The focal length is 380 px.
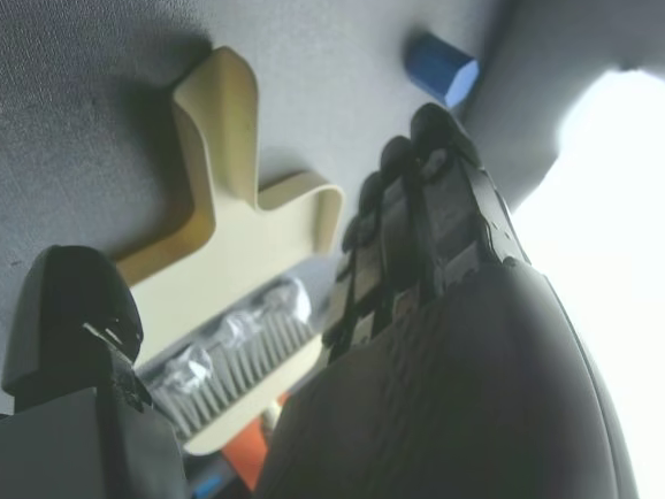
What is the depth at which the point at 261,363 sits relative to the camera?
35.3cm

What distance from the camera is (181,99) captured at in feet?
0.51

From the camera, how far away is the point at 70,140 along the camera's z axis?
0.14 meters

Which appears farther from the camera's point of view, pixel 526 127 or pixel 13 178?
pixel 526 127

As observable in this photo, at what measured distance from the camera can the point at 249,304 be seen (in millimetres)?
303

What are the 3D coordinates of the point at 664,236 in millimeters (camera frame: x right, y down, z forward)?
(270, -12, 287)

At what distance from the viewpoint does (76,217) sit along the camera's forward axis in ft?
0.53

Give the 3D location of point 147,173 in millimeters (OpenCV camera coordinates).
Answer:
(-79, -32, 172)

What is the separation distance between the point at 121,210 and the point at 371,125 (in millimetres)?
168

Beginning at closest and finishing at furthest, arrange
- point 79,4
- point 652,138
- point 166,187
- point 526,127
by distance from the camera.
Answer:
point 79,4 < point 166,187 < point 652,138 < point 526,127

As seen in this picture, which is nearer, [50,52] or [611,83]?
[50,52]

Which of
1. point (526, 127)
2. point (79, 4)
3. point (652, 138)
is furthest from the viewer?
point (526, 127)

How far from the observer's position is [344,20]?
0.634 feet

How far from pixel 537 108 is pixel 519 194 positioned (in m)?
0.09

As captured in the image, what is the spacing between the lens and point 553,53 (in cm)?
29.1

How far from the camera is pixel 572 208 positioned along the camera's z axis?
34.2 centimetres

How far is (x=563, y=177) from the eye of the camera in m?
0.33

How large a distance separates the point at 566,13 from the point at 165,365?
1.266 feet

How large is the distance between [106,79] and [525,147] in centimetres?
33.3

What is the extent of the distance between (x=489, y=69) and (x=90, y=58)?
322 mm

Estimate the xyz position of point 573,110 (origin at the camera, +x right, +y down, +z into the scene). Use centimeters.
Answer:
(19.3, -11.1, 29.6)

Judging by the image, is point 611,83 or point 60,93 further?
point 611,83

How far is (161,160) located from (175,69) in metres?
0.04
